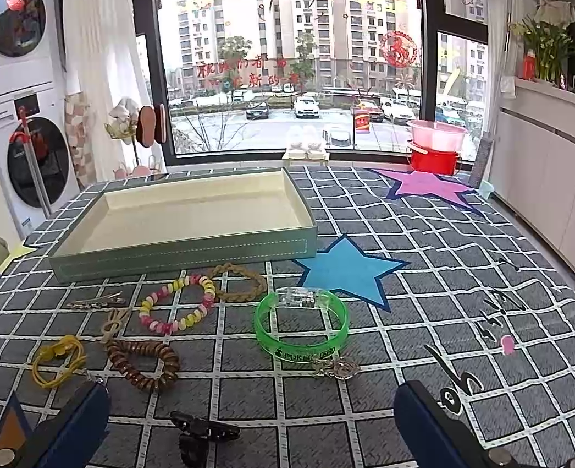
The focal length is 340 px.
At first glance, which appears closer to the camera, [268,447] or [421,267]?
[268,447]

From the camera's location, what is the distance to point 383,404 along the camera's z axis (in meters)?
0.19

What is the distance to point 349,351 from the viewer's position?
0.24 m

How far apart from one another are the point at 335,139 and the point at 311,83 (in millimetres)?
407

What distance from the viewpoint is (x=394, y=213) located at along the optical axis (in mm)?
444

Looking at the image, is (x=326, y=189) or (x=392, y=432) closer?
(x=392, y=432)

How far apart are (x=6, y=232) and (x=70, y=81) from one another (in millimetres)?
1302

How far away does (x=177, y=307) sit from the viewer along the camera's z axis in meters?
0.28

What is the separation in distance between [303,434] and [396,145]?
2.26 meters

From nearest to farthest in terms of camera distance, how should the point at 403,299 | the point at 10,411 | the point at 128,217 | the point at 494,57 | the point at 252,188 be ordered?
the point at 10,411, the point at 403,299, the point at 128,217, the point at 252,188, the point at 494,57

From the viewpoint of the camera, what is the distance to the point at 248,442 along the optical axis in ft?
0.56

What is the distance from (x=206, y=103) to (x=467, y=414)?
2.25m

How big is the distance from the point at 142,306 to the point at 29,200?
1.57m

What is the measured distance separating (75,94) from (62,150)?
35.2 centimetres

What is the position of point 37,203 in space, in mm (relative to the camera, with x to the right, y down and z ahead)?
(-1257, -210, 1386)

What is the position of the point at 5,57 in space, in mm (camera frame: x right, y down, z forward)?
(-1273, -930, 1022)

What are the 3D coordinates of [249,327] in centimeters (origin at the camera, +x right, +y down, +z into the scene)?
(-2.9, 7.4, 26.0)

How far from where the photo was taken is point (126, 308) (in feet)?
0.91

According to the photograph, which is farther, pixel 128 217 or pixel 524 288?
pixel 128 217

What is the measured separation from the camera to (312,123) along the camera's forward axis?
216.0cm

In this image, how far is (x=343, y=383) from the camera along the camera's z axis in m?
0.21

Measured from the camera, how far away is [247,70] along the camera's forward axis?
2004mm

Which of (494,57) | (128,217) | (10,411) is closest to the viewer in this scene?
(10,411)
